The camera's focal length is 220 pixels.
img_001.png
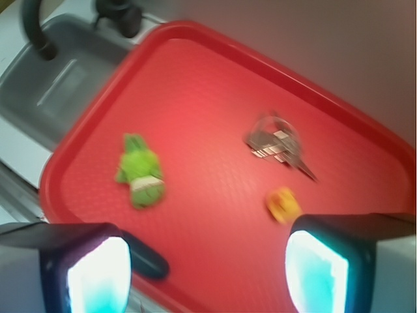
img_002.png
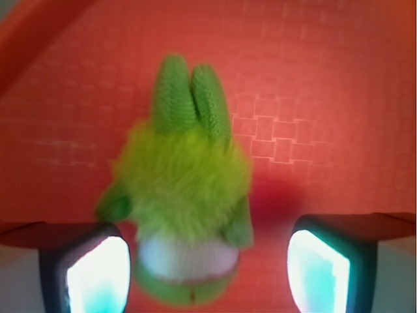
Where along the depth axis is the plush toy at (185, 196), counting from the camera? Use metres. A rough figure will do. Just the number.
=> 0.06
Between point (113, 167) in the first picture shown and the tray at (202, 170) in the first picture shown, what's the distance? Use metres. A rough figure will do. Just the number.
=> 0.10
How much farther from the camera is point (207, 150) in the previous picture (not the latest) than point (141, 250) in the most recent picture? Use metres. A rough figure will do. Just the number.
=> 0.19
